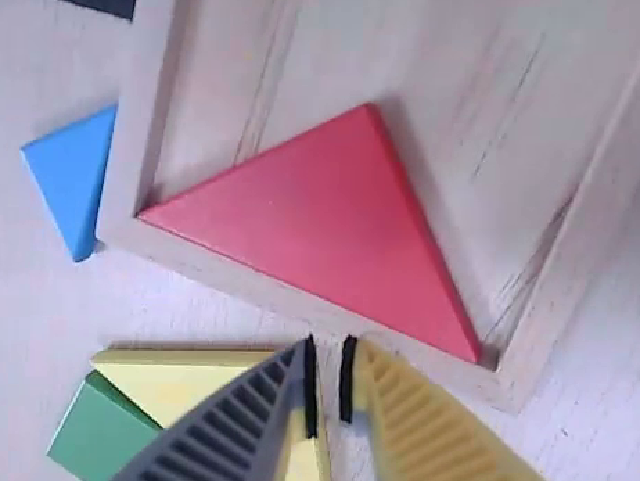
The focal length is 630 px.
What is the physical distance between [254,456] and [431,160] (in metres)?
0.086

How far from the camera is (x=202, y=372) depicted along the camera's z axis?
0.585ft

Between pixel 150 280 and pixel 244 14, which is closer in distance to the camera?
pixel 244 14

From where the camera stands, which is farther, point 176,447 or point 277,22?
point 277,22

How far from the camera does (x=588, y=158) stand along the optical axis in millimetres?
142

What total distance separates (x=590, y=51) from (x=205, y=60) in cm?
9.0

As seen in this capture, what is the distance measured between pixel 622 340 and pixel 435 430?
0.077m

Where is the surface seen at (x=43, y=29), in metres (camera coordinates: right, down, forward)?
(-0.072, -0.055, 0.171)

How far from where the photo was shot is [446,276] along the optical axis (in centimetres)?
15.7

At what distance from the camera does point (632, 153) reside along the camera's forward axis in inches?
5.49

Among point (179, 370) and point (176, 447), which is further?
point (179, 370)

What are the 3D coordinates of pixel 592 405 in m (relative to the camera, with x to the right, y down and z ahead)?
(0.070, 0.042, 0.157)

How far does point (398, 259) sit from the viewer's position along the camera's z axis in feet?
0.515

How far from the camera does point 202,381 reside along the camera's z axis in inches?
7.08

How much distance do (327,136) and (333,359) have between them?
0.198ft

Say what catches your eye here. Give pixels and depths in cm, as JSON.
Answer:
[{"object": "flat red triangle", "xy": [323, 225], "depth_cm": 16.1}, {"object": "yellow triangle", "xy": [184, 369], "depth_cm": 18.0}, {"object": "wooden tray", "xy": [516, 53], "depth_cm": 14.1}]

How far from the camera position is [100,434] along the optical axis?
7.61 inches

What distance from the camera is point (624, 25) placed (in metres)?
0.133
